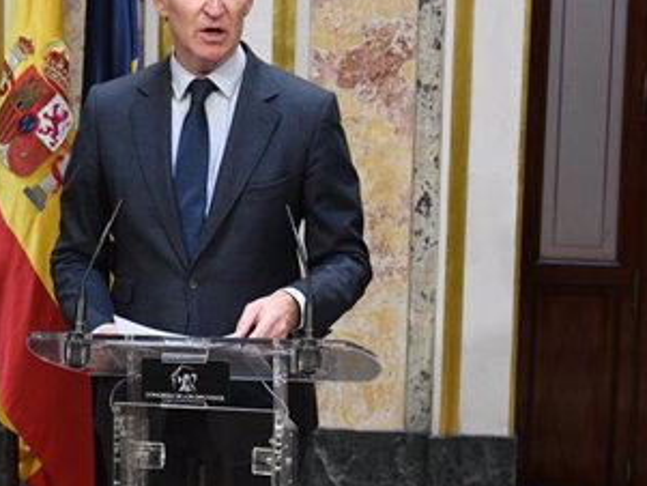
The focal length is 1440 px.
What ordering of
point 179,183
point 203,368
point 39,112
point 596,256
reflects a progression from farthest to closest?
point 596,256, point 39,112, point 179,183, point 203,368

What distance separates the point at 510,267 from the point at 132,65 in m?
1.11

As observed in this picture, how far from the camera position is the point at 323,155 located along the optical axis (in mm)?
2449

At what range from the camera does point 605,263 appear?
162 inches

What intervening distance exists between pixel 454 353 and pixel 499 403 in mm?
175

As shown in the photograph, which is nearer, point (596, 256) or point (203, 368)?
point (203, 368)

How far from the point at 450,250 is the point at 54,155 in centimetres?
104

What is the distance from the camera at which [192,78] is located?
8.05 ft

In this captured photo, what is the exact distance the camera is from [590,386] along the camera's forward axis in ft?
13.6

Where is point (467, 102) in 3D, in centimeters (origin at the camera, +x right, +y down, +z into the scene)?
(36, -36, 366)

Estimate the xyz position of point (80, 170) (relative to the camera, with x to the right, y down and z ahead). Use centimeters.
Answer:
(-42, -12, 247)

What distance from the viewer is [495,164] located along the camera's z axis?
3.70 meters

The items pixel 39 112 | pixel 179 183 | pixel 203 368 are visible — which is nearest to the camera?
pixel 203 368

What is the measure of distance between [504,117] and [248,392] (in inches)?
72.5

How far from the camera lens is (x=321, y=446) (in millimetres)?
3753

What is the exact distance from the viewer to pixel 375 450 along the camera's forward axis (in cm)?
375

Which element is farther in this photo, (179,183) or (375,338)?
(375,338)

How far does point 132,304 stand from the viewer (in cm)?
244

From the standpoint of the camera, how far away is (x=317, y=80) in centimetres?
364

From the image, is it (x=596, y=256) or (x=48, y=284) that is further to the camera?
(x=596, y=256)

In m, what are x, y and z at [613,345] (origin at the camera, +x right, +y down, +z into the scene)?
(0.81, 0.28, 4.13)

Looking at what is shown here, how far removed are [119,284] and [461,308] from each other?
1.46 m

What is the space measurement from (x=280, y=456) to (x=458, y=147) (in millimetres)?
1834
